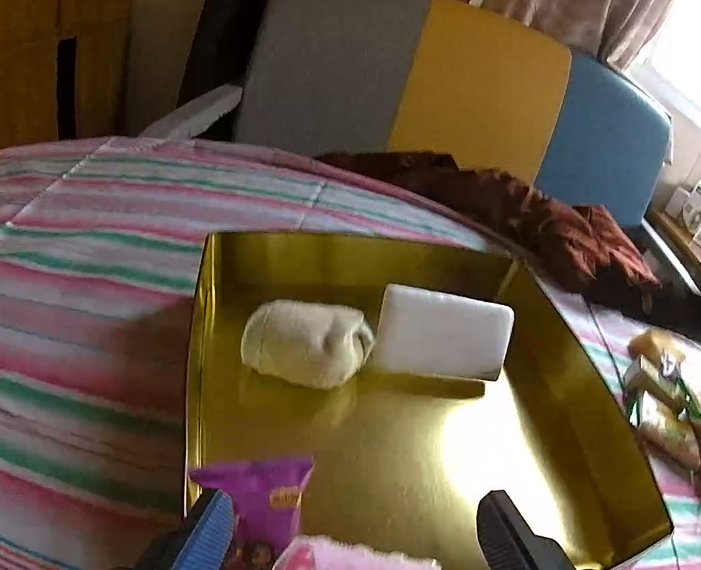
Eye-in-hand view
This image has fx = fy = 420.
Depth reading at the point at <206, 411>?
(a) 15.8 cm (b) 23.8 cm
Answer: b
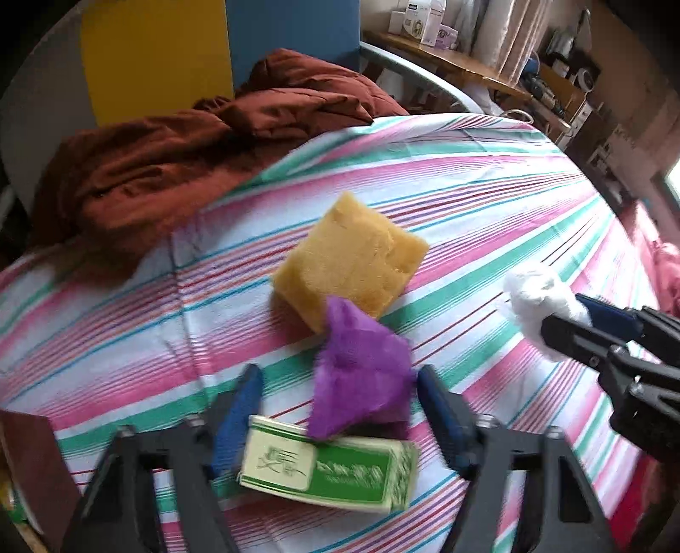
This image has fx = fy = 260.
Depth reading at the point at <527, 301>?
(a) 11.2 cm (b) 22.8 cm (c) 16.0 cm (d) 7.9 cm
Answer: a
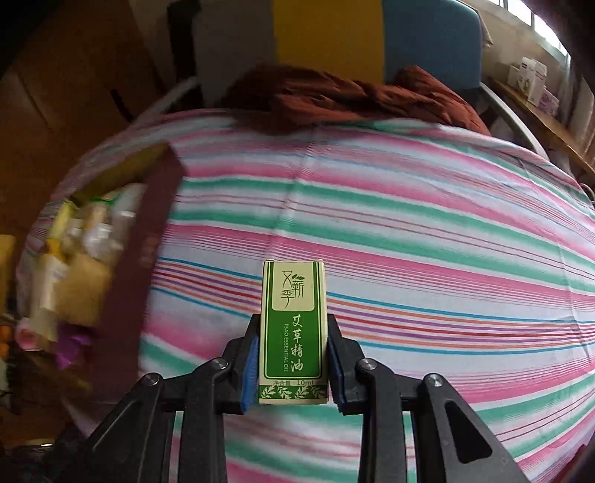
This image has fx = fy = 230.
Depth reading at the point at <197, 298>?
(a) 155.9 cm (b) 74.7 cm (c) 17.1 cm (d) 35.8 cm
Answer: c
